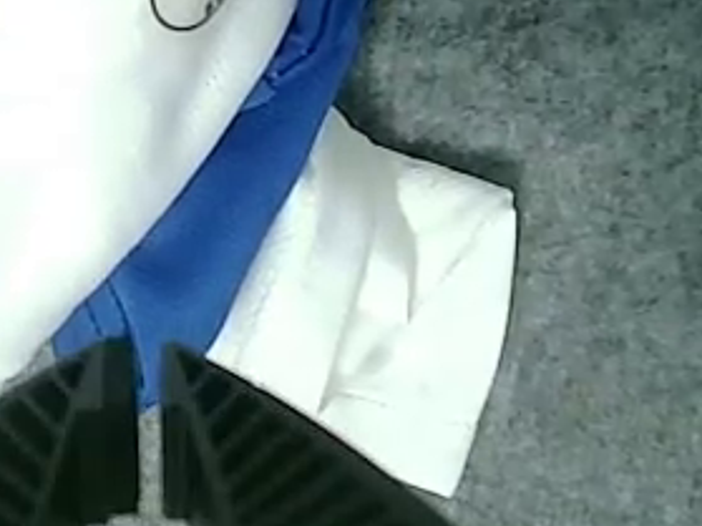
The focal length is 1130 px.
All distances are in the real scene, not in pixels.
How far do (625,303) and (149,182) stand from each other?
11.7 centimetres

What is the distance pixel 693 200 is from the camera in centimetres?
24.4

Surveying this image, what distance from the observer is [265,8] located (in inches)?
6.91

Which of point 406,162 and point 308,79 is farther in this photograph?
point 406,162

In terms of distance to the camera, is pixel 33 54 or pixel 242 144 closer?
pixel 33 54

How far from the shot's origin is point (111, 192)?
172mm

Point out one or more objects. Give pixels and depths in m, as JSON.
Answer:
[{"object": "white shirt", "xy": [33, 152], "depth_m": 0.168}]

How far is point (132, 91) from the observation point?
165mm

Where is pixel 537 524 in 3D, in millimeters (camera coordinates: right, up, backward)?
(40, -57, -262)

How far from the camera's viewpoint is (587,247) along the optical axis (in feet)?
0.807

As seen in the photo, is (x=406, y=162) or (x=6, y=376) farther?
(x=406, y=162)

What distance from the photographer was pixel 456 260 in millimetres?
232

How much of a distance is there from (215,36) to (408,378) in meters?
0.099

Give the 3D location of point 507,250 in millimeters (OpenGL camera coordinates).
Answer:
(31, 3, -237)

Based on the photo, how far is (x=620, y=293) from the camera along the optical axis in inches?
9.80

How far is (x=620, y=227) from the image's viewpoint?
0.804 ft

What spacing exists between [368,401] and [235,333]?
44 mm
